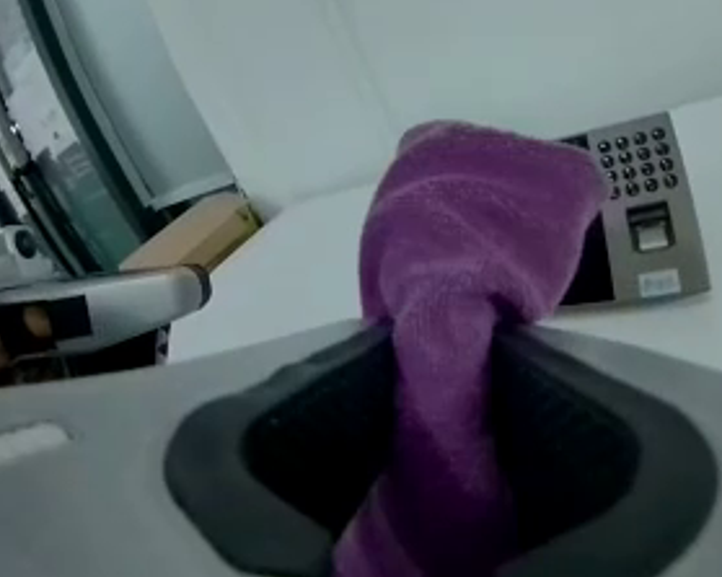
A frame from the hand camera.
Comparing the surface at x=653, y=319 and the surface at x=456, y=32, the more distant object is the surface at x=456, y=32.
Relative to the camera, the surface at x=260, y=324 sits at a depth of 511 mm.
From the viewpoint of this photo, the surface at x=650, y=306 is 236 mm away.
